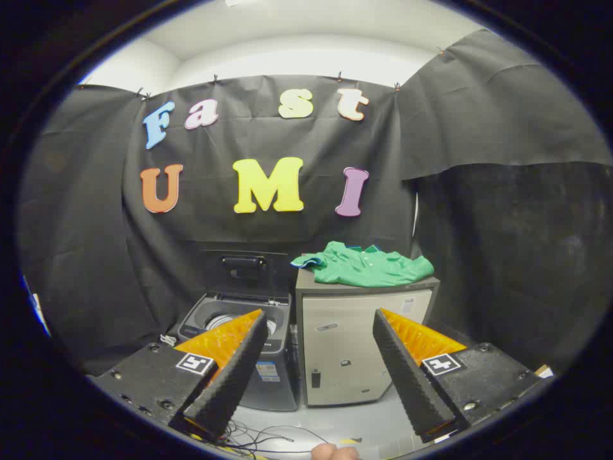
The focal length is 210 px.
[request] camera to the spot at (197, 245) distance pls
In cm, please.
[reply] 104.4 cm
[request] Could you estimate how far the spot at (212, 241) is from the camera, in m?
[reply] 1.045 m
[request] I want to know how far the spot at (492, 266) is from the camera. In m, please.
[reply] 0.528 m
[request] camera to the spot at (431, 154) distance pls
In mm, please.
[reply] 766 mm
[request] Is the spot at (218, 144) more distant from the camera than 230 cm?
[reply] no
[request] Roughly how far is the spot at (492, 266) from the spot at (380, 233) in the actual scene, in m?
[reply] 0.626 m
